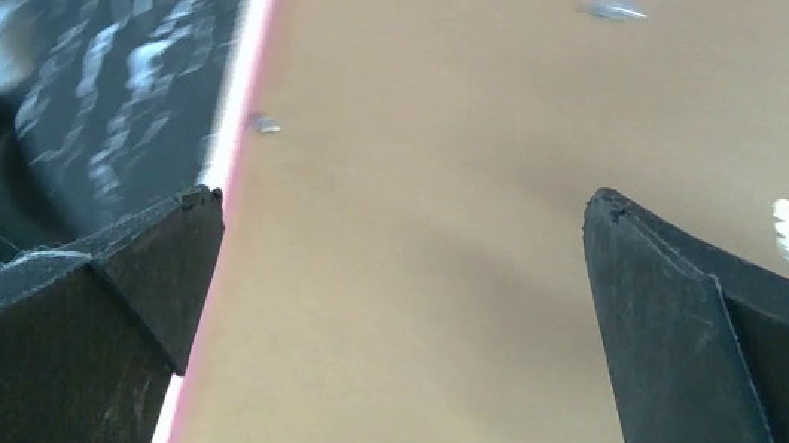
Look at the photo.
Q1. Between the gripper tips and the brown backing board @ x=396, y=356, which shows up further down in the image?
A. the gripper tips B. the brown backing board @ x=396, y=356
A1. B

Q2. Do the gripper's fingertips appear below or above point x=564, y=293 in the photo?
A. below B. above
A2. B

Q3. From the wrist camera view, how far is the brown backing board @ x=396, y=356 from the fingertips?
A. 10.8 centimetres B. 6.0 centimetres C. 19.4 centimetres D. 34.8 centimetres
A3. C

